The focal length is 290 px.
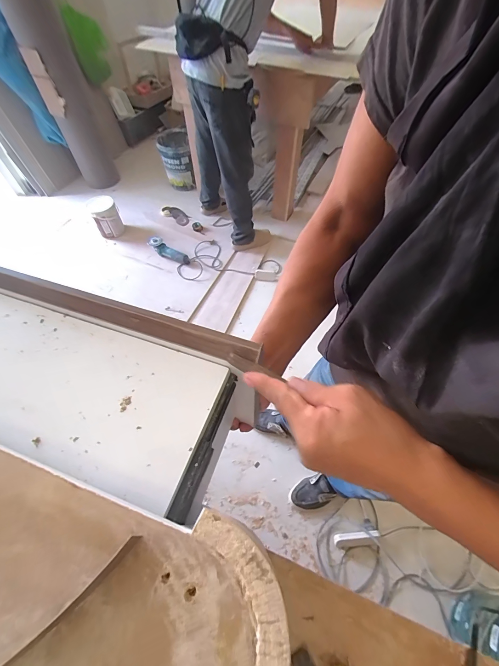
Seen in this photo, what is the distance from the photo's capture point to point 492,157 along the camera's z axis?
141mm

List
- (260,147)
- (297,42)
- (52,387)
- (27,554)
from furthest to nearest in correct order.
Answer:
(260,147) → (297,42) → (52,387) → (27,554)

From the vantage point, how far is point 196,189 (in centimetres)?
225.4

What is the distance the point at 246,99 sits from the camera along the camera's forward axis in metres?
1.33

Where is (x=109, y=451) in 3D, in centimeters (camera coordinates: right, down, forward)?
(-12.7, 10.7, 26.1)

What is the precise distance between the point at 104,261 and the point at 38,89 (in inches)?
46.89

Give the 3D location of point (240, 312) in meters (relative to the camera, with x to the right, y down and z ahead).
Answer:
(-0.052, -0.116, 1.592)

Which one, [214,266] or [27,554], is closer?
[27,554]

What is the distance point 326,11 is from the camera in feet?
4.20

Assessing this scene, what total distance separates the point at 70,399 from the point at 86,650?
0.19m

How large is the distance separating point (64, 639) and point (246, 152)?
1731 mm

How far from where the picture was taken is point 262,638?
0.560ft

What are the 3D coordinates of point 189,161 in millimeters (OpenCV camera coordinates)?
(-433, -1241, 2083)

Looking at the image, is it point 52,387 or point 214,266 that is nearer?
point 52,387

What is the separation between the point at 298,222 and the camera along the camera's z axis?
2050 millimetres

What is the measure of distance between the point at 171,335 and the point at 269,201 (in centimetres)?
204.8

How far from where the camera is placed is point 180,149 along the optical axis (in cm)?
203.4

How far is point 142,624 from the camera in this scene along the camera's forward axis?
17.5 centimetres

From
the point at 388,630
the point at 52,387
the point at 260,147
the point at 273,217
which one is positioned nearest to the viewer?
the point at 52,387

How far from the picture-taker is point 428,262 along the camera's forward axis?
0.18 meters

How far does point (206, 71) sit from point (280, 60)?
41.3cm

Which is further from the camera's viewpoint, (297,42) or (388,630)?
(297,42)

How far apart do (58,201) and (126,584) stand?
107.88 inches
